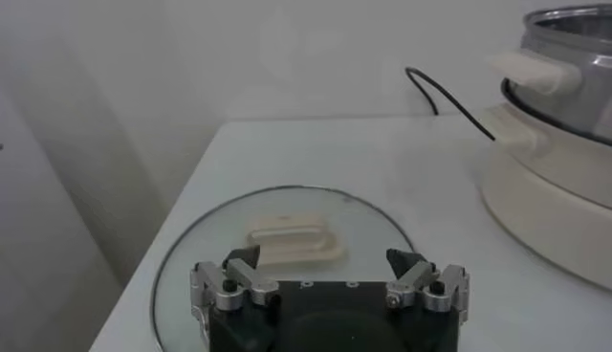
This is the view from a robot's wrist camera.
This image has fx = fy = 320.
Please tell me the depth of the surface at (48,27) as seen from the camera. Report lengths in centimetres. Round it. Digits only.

55

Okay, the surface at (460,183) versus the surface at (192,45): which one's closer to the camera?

surface at (460,183)

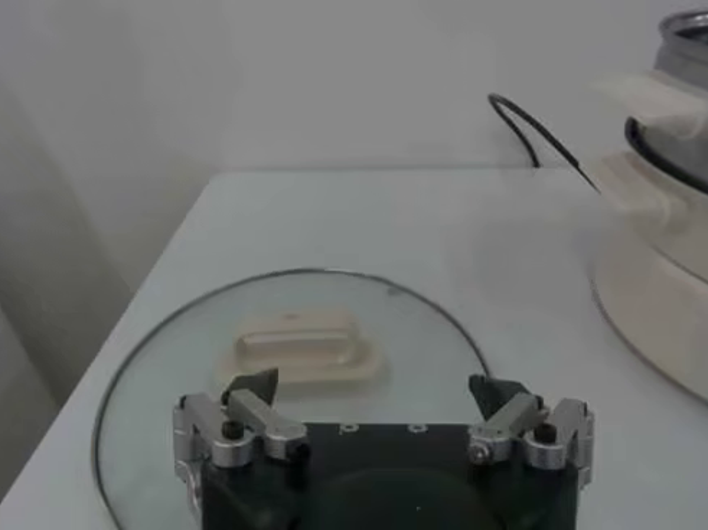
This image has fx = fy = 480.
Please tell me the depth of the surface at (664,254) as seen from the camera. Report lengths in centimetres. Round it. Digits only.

33

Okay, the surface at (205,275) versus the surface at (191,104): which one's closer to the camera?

surface at (205,275)

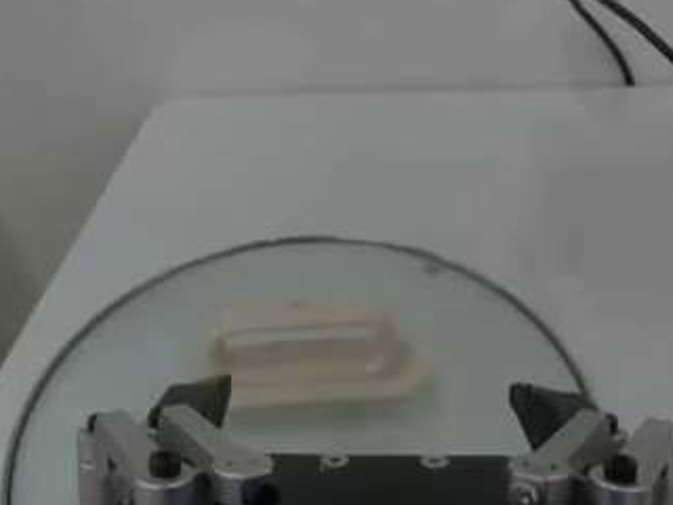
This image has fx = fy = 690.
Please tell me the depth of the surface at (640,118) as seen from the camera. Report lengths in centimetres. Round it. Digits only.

60

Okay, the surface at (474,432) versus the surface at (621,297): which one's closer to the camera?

surface at (474,432)

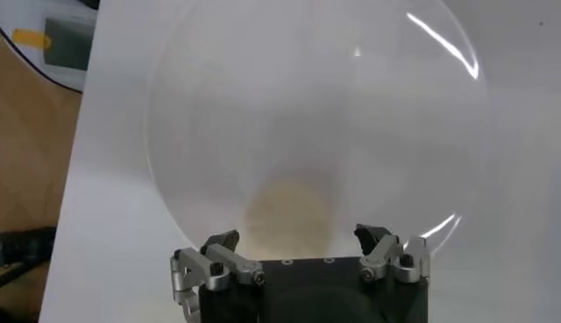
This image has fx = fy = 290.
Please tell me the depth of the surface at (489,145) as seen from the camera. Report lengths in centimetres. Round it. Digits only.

29

